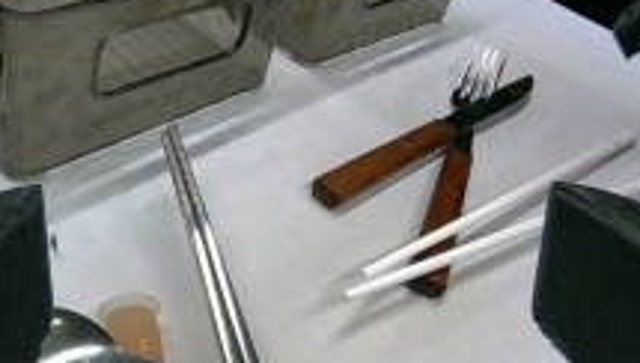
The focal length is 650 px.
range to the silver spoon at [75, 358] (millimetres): 183
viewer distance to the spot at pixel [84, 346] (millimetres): 186
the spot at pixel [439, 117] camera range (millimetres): 373
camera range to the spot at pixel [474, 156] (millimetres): 354
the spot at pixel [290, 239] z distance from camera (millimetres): 268
